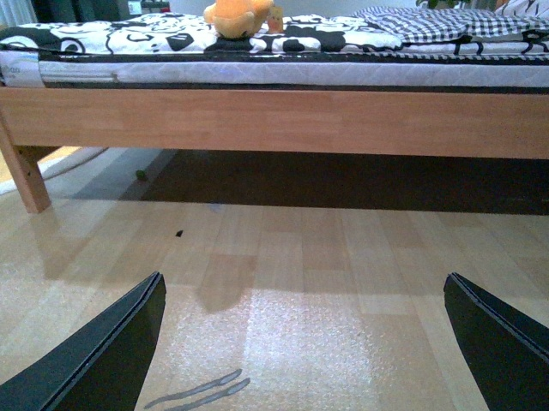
Of the two, the point at <87, 265> and the point at <45, 380>, which one is farther back? Answer in a sentence. Between the point at <87, 265> and the point at <45, 380>, the object deeper in the scene is the point at <87, 265>.
Of the two, the point at <380, 294> and the point at <188, 341>, which one is farther back? Answer in a sentence. Between the point at <380, 294> and the point at <188, 341>, the object deeper in the scene is the point at <380, 294>.
Of the two, the point at <29, 286> and the point at <83, 241>, which one is farther back? Answer in a sentence. Between the point at <29, 286> and the point at <83, 241>, the object deeper in the scene is the point at <83, 241>.
Range to the point at <156, 292>? No need to be exact. Answer in a sentence. The point at <156, 292> is at a depth of 4 inches.
Can you measure the point at <45, 380> to the point at <87, 265>? No need to be exact. Reply in plain English. Straight-line distance, the point at <45, 380> to the point at <87, 265>: 39 inches.
